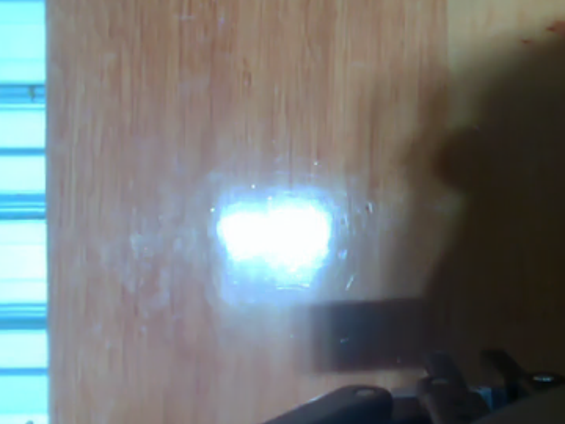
Input: Estimate depth: the point at <556, 60>. No need to be exact. Write numbers in words.
Output: twenty-eight centimetres
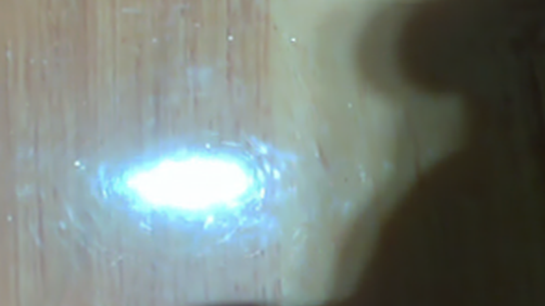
Input: Estimate depth: the point at <253, 292>. No need to be exact. Write numbers in words.
Output: twenty-three centimetres
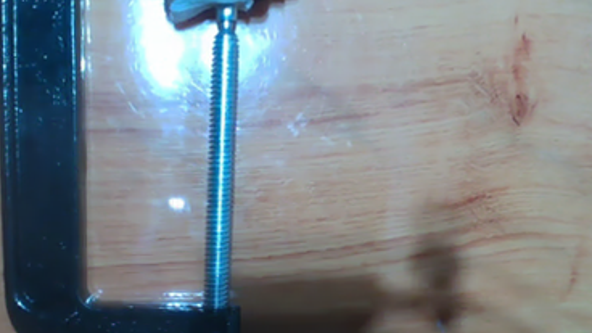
Input: Estimate depth: the point at <250, 148>. No need to be exact. Write numbers in words.
Output: forty-two centimetres
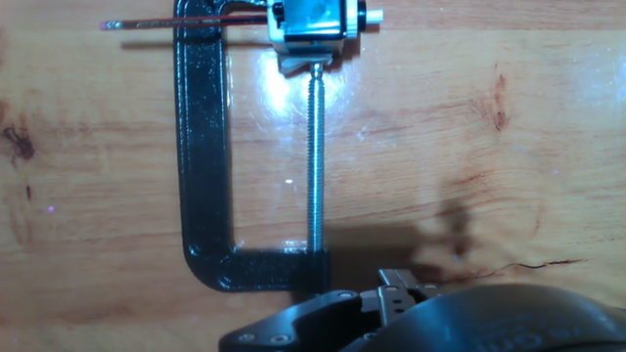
Input: Estimate depth: the point at <84, 202>. No need to be exact. Write numbers in words.
Output: forty-one centimetres
